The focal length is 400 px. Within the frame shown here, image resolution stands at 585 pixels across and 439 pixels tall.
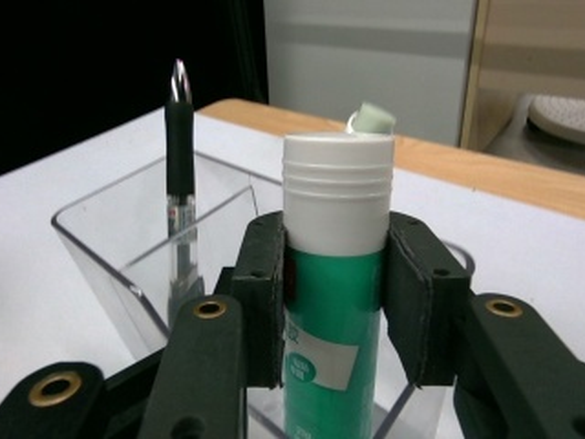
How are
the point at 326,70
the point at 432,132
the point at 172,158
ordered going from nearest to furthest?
the point at 172,158 < the point at 432,132 < the point at 326,70

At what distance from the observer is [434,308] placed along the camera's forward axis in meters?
0.069

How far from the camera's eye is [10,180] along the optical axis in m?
0.407

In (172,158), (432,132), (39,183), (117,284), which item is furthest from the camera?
(432,132)

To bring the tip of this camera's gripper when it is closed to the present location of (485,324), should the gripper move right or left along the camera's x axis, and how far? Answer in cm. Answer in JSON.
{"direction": "right", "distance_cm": 1.9}

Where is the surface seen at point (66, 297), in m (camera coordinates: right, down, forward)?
(-0.145, 0.050, 0.257)

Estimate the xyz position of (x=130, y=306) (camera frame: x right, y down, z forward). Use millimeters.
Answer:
(-47, 25, 116)

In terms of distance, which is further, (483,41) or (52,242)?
(483,41)

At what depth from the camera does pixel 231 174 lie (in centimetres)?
15.8

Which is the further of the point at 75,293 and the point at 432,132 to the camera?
the point at 432,132

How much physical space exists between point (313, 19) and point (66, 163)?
4.270 ft

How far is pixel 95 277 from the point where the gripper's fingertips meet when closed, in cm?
7.9

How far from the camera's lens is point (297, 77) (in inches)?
65.53

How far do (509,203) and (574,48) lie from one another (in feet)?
3.609

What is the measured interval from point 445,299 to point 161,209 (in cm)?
13.2

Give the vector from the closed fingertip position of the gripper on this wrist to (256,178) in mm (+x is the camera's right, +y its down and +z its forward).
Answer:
(-24, -22, 36)

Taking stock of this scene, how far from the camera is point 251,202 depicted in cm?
15.2

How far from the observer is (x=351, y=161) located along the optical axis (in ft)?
0.248

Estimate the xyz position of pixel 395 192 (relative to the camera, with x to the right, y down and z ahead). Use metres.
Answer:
(0.081, -0.021, 0.308)

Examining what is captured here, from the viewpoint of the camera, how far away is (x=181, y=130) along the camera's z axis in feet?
0.528

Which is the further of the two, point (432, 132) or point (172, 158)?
point (432, 132)

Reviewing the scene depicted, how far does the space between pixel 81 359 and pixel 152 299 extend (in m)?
0.120

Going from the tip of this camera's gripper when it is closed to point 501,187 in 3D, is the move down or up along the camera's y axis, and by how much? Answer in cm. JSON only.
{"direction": "up", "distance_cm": 3.4}

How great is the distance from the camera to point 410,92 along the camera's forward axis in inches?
54.73

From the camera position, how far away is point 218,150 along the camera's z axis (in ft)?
1.328

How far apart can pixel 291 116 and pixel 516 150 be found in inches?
54.50

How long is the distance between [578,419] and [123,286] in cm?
10.0
